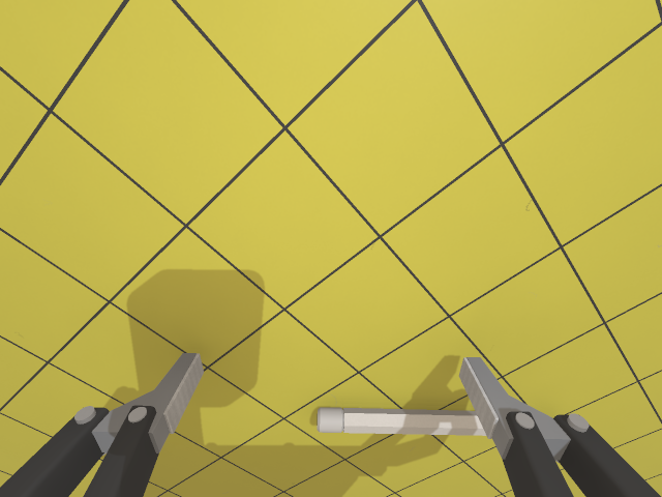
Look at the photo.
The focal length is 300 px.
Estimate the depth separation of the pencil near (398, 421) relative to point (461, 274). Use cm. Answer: 2.3 cm farther.
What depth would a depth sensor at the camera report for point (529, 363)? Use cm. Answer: Roughly 12.3 cm from the viewpoint.
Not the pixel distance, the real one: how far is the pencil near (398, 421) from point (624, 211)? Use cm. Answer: Approximately 11.0 cm.
